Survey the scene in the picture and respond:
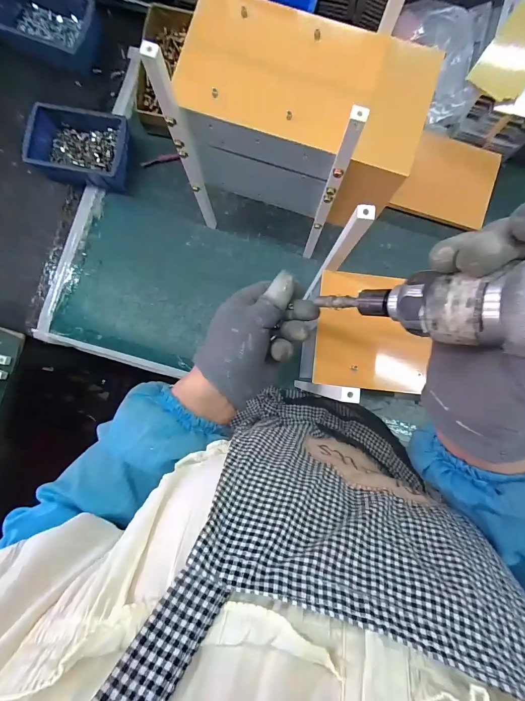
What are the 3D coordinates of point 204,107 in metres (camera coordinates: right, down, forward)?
(-0.052, -0.217, 0.291)

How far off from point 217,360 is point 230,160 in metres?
0.257

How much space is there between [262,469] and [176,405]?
0.325 feet

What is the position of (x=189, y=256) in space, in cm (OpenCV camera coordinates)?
(-11.9, -15.2, 52.6)

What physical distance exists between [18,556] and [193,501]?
0.332 feet

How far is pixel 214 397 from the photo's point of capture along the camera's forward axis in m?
0.277

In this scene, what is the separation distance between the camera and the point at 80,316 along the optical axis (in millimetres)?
515

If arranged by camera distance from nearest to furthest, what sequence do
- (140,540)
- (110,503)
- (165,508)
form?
(140,540) < (165,508) < (110,503)

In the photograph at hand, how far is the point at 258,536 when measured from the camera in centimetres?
17.3

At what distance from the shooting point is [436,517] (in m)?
0.216

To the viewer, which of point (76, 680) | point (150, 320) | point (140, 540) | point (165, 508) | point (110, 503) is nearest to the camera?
point (76, 680)

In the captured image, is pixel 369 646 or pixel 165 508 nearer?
pixel 369 646

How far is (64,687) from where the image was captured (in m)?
0.126

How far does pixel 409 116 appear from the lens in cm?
28.8

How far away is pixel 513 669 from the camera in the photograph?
146 millimetres

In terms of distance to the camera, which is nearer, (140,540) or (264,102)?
(140,540)

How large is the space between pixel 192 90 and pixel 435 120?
0.388 m

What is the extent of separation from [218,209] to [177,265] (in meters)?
0.113

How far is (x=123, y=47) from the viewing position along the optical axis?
56.6 cm

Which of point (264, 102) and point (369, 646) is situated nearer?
point (369, 646)

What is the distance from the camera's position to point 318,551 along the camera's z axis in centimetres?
17.3

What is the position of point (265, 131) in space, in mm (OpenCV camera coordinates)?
(3, -197, 294)

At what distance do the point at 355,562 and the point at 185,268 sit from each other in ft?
1.518
